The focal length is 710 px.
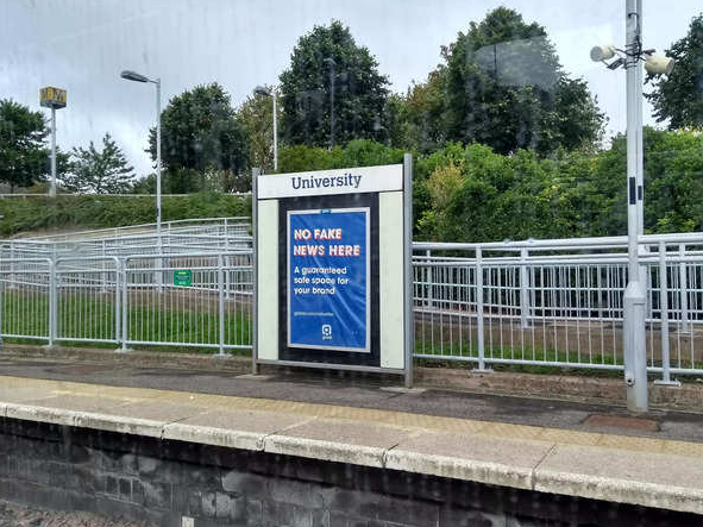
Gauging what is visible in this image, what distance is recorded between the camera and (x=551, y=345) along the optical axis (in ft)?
24.8

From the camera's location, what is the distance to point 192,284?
10.0 m

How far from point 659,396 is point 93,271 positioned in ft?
27.7

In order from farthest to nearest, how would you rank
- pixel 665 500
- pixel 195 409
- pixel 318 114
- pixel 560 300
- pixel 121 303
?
pixel 318 114 > pixel 121 303 > pixel 560 300 > pixel 195 409 > pixel 665 500

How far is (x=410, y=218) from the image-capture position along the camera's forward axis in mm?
7736

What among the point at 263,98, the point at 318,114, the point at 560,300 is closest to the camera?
the point at 560,300

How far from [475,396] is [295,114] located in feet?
105

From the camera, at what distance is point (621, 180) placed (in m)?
16.6

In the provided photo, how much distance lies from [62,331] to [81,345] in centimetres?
48

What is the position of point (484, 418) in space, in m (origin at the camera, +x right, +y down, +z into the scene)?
(1.17, 1.35, 6.24)

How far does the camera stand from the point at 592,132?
35754 millimetres

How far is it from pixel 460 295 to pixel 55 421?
442 cm

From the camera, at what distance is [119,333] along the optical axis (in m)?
10.8

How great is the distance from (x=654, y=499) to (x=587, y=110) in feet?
111

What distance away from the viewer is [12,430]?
675cm

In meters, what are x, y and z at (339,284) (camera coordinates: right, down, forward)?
(-0.13, 0.24, 8.13)

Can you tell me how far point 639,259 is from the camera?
6.78 meters

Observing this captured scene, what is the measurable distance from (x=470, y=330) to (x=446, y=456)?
3.49 metres

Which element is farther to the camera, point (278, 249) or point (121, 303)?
point (121, 303)

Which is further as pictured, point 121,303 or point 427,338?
point 121,303

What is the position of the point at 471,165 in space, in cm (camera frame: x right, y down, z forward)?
(332, -269, 1968)

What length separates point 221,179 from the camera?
49.8 m
